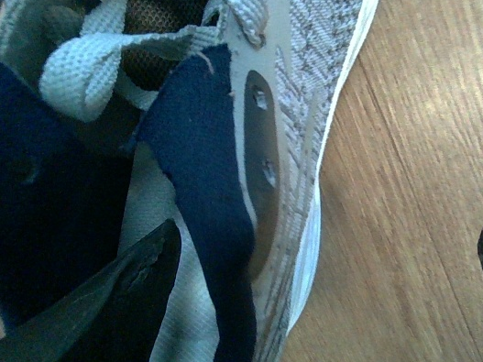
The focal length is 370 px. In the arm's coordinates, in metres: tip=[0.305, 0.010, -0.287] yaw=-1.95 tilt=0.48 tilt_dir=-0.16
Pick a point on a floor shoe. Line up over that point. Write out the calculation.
Floor shoe: pixel (312, 51)
Going straight down, the gripper lands at: (326, 192)
Gap right in the image ≈ -0.005 m
Gap up in the image ≈ 0.054 m
Image right, in the arm's axes = (cos(yaw), sin(yaw)) = (cos(-1.95), sin(-1.95)) = (-0.370, -0.929)
Image up, in the arm's axes = (-sin(yaw), cos(yaw)) = (0.929, -0.370)
Move = gap right × image right + gap up × image up = -0.005 × (-0.370, -0.929) + 0.054 × (0.929, -0.370) = (0.052, -0.015) m
Target = tip + move = (0.305, 0.010) + (0.052, -0.015) = (0.357, -0.005) m
Length of the move = √(0.052² + (-0.015)²) = 0.054 m
Already lined up (within 0.02 m)? 0.054 ≥ 0.02, so no
